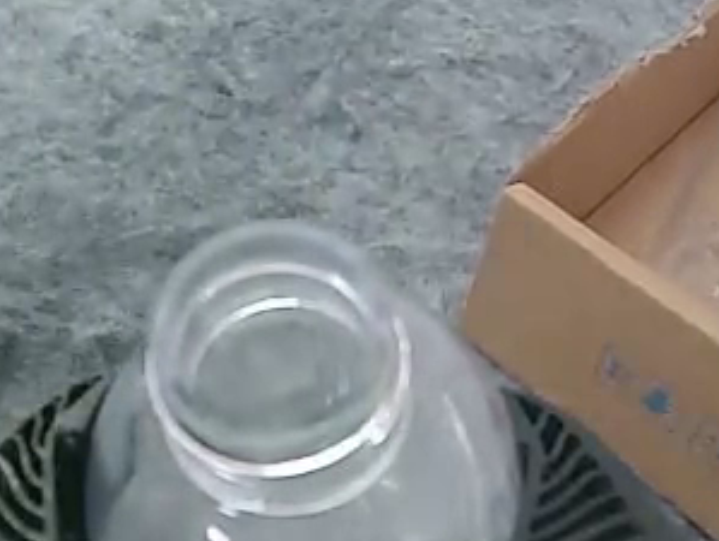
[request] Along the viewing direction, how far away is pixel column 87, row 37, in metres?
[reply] 0.311 metres
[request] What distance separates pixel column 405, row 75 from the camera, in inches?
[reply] 12.6 inches
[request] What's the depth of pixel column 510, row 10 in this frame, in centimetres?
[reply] 34.7 centimetres
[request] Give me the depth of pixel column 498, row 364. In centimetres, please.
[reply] 25.7 centimetres
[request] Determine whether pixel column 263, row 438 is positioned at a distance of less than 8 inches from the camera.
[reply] yes
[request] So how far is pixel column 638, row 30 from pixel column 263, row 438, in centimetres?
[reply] 27.5 centimetres
